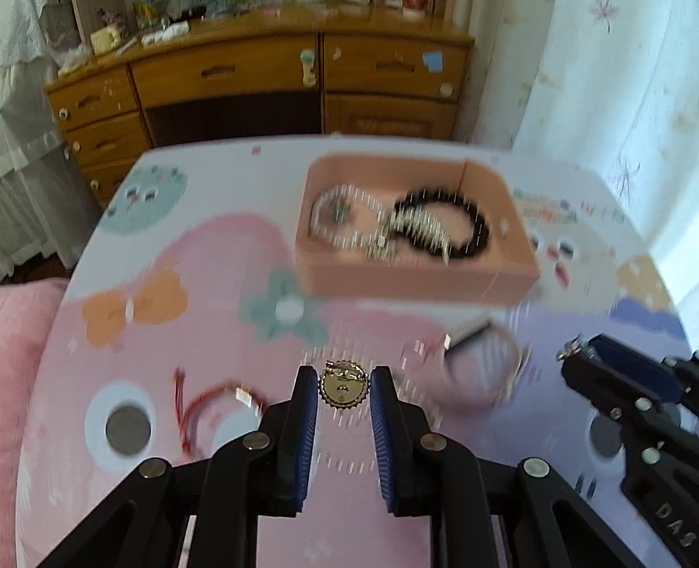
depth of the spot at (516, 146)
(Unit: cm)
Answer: about 49.2 cm
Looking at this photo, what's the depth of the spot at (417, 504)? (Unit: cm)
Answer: about 6.5 cm
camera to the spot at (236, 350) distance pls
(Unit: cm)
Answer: about 22.6 cm
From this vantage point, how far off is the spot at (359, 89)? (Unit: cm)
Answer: about 70.9 cm
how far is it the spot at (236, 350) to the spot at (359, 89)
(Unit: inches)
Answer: about 27.9 in
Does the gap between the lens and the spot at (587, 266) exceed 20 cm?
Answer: yes
